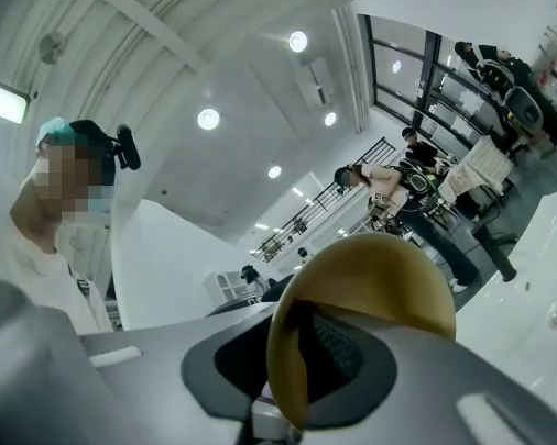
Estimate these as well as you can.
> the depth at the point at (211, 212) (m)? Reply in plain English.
Roughly 6.62 m from the viewpoint.
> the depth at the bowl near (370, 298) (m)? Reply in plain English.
Roughly 0.12 m from the viewpoint.
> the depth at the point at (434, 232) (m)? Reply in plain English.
Roughly 0.97 m from the viewpoint.
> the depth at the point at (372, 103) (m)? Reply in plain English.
Roughly 4.77 m from the viewpoint.
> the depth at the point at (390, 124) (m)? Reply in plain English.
Roughly 4.52 m from the viewpoint.
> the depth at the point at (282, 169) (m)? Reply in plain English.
Roughly 6.61 m from the viewpoint.
